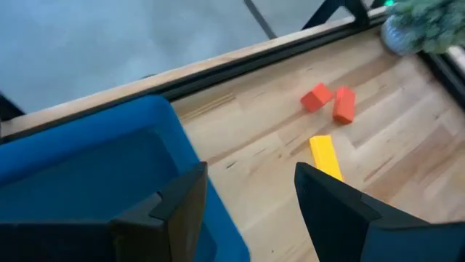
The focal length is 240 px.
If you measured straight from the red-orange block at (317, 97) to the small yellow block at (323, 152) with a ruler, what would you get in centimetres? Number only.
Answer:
8.2
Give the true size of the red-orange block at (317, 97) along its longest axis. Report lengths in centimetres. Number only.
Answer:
4.2
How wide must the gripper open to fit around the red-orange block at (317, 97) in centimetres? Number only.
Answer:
2.8
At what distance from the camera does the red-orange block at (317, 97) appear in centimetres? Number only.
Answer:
35.2
